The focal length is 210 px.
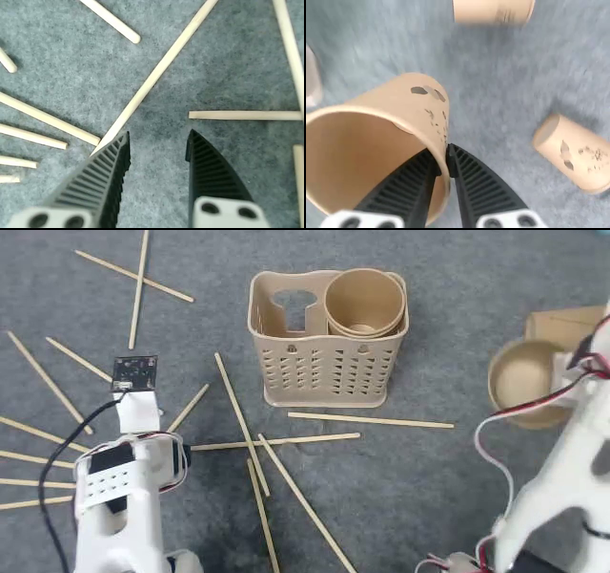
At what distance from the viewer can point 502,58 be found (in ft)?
0.955

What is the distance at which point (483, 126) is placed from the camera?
0.964 feet

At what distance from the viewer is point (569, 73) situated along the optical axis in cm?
30.4

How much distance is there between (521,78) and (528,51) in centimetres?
3.7

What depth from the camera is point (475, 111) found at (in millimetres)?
291

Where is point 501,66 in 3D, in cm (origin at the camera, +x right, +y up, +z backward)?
(5.3, 6.5, -29.2)

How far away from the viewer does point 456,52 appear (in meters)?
0.283

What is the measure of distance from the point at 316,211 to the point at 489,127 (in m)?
0.249

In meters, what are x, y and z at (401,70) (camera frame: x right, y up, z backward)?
(-0.078, 0.056, -0.276)

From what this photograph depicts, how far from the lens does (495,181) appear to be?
0.319ft

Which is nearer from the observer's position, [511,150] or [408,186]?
[408,186]

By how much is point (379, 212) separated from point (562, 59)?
0.303m

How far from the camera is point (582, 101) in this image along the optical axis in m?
0.310

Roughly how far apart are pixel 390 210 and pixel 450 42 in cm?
24.0

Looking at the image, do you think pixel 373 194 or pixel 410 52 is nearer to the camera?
pixel 373 194

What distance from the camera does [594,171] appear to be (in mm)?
248

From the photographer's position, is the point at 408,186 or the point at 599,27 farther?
the point at 599,27

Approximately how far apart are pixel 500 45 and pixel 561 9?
100 mm

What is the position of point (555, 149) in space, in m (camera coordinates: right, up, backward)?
(0.110, -0.042, -0.256)

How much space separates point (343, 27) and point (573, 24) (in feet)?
0.996

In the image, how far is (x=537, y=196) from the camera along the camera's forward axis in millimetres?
309
